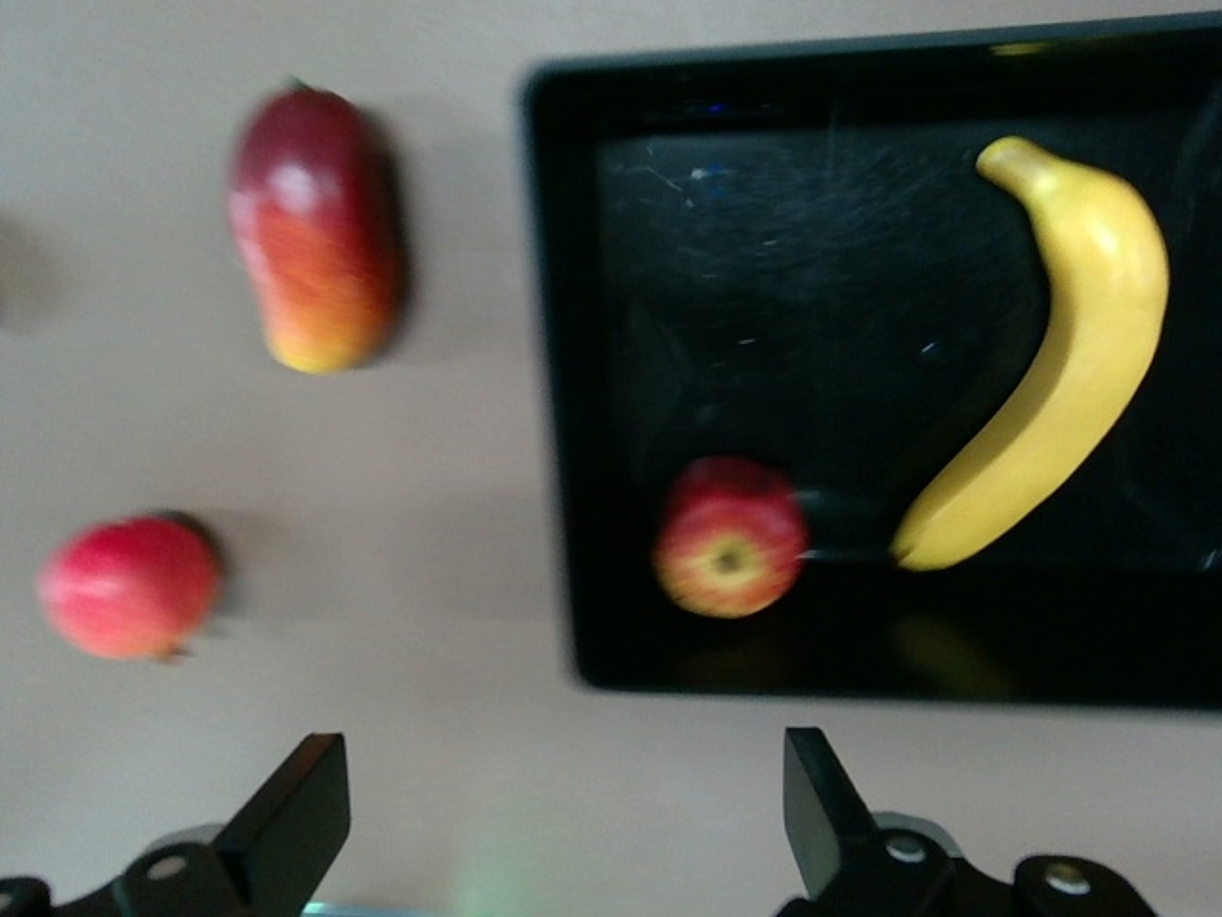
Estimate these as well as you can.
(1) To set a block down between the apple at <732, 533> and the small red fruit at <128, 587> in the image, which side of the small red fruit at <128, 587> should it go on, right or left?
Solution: Right
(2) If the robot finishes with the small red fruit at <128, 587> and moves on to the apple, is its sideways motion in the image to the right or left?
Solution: Right
